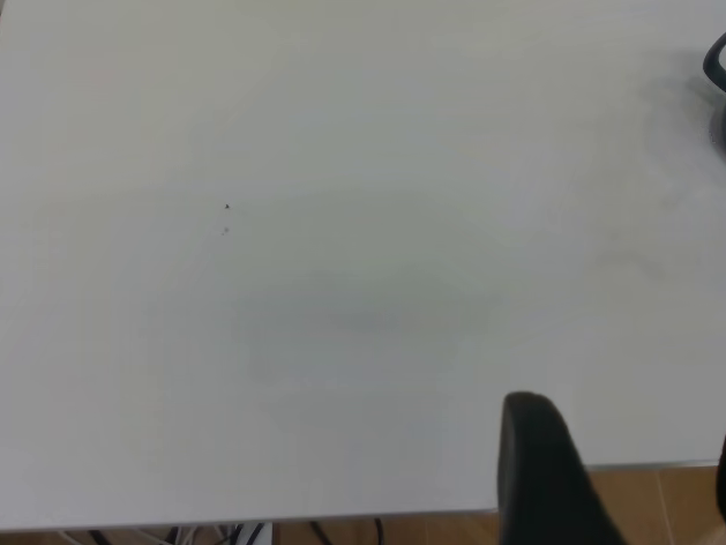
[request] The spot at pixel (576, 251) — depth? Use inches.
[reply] approximately 21.0 in
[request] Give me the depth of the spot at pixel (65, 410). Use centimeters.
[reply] approximately 49.2 cm
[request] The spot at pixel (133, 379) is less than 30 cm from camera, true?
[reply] no
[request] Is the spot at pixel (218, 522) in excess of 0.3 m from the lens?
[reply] yes
